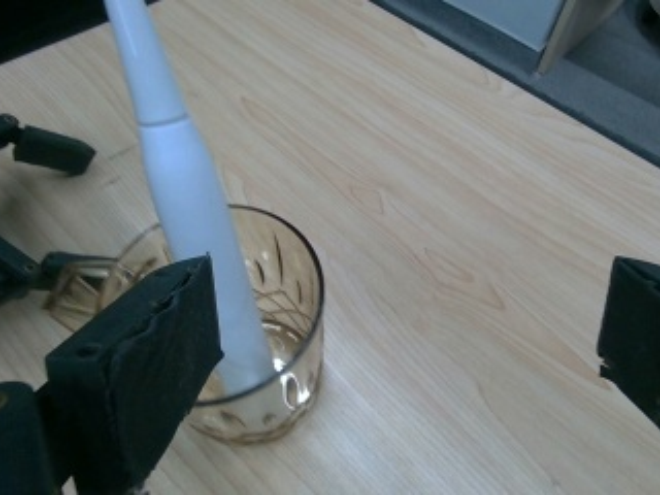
What distance separates the point at (326,328) from the point at (376,376) (cm)?
=> 3.9 cm
Where along the depth axis is the point at (551,448), counting from the camera (cm)?
=> 22.1 cm
Could you estimate how far the point at (211,250) is from the camera (cm)?
=> 16.3 cm
